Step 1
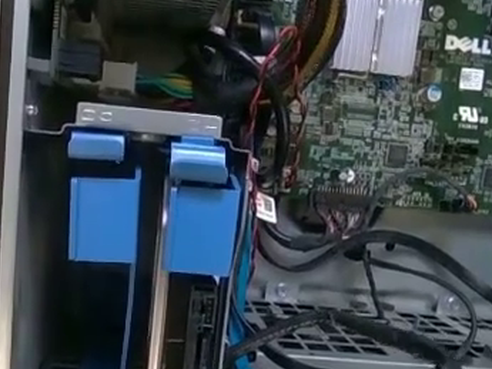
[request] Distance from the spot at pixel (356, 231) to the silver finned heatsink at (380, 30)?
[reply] approximately 108 mm
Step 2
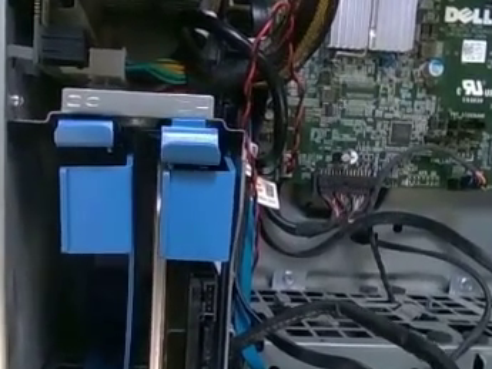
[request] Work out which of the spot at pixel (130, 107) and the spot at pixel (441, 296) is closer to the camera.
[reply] the spot at pixel (130, 107)
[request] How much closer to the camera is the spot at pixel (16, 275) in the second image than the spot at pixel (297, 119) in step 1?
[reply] 145 mm
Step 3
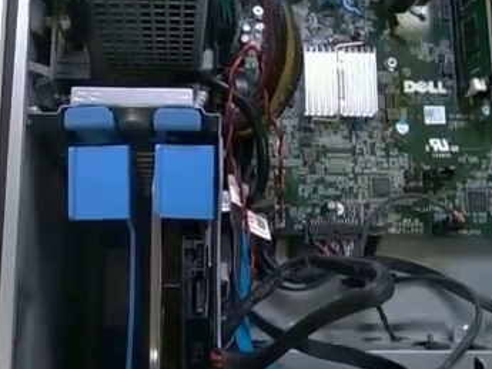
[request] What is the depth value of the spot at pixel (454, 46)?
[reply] approximately 379 mm
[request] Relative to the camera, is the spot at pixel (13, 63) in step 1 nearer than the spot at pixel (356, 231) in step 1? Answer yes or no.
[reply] yes
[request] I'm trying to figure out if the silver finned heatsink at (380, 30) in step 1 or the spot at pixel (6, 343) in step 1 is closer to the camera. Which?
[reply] the spot at pixel (6, 343) in step 1
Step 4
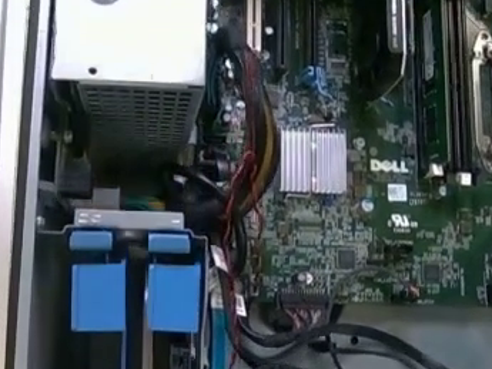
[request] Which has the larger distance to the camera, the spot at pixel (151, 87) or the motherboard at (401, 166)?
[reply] the motherboard at (401, 166)
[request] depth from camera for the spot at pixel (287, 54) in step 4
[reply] approximately 397 mm
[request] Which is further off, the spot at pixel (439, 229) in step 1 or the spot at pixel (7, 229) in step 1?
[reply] the spot at pixel (439, 229) in step 1
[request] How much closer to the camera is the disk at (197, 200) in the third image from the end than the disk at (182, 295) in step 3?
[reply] 25 mm
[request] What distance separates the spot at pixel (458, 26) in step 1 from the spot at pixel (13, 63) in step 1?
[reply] approximately 258 mm
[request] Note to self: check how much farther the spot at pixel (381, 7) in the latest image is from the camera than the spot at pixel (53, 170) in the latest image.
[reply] approximately 120 mm
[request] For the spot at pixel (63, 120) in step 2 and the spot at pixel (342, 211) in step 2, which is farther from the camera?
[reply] the spot at pixel (342, 211) in step 2
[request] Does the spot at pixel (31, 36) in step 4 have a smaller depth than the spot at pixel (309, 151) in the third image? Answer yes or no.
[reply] yes
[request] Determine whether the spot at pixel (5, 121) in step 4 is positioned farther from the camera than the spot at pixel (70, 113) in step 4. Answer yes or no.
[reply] yes
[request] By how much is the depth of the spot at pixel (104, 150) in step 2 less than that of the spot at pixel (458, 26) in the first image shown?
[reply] 163 mm
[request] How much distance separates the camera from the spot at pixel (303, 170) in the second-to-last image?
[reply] approximately 347 mm
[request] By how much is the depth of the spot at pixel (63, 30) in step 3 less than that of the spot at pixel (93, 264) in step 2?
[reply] 82 mm
